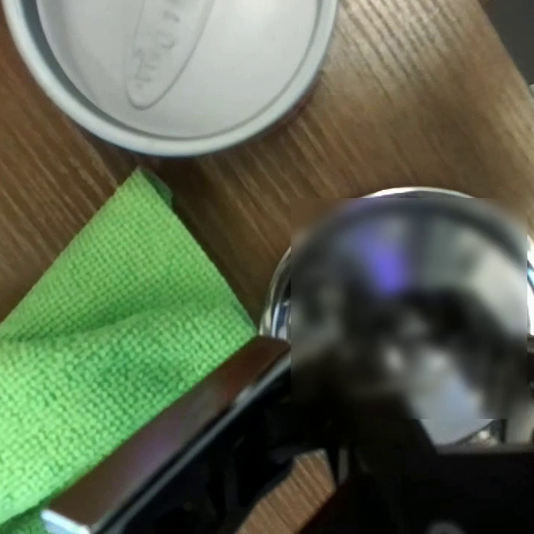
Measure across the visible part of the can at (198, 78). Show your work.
Actual span ≈ 6.0 cm
Edges: (34, 78), (315, 78)
Span in pixels = 315 - 34 = 281 px
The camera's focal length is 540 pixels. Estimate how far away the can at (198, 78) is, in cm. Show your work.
Distance from the camera = focal length * actual span / span in pixels = 540 * 6.0 / 281 = 11.5 cm
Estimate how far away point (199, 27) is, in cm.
11.3
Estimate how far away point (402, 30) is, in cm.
16.3
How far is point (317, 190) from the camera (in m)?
0.174
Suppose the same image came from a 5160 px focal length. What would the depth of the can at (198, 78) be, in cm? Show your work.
Distance from the camera = focal length * actual span / span in pixels = 5160 * 6.0 / 281 = 110.2 cm
